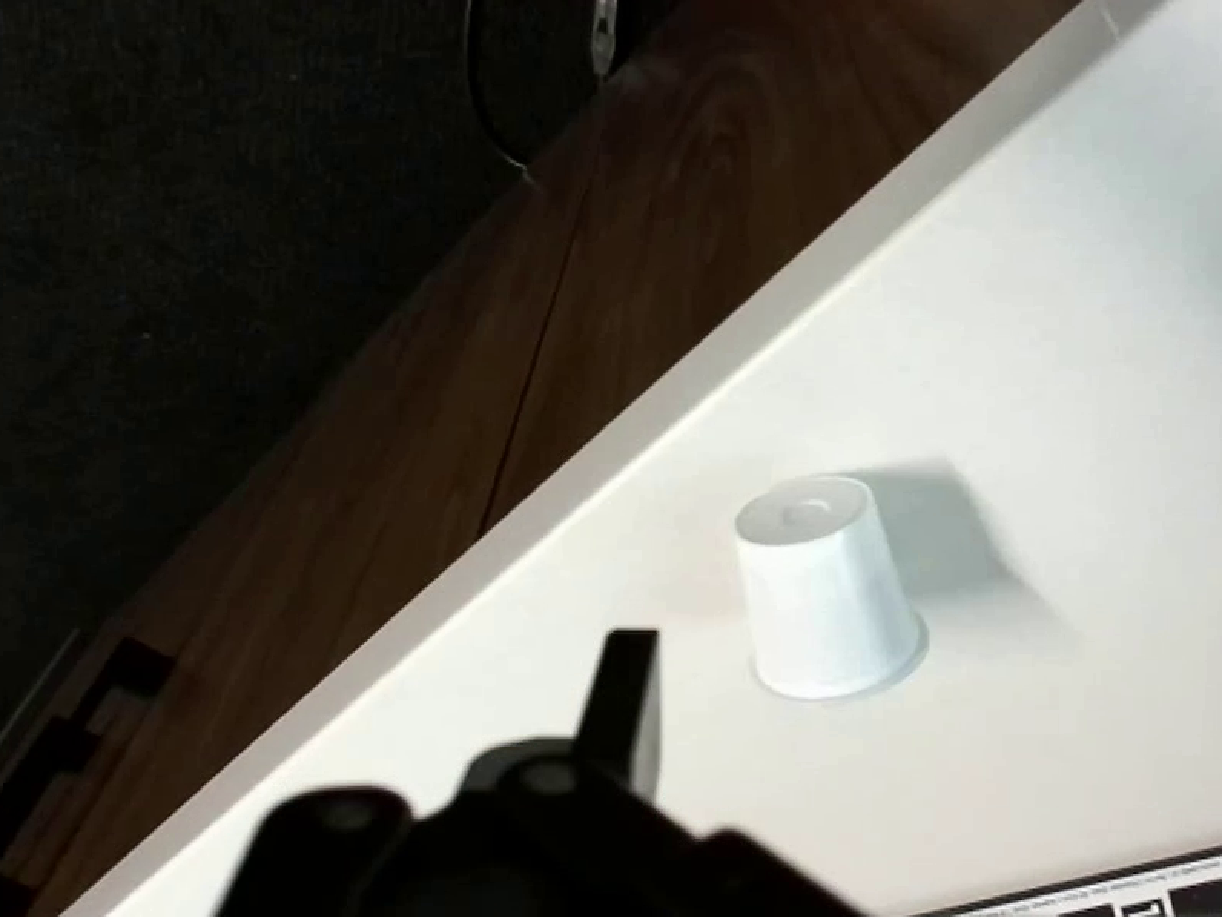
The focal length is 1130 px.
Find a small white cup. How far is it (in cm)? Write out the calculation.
Position in the image: (838, 628)
Opposite edges: (813, 478), (847, 695)
Size in the image = sqrt((847 - 813)**2 + (695 - 478)**2) = 220 px
Actual size ~ 6.0 cm
Distance from the camera = focal length * actual size / size in the image = 1130 * 6.0 / 220 = 30.8 cm
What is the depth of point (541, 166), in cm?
98.6
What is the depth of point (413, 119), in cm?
108.3
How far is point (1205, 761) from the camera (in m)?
0.38
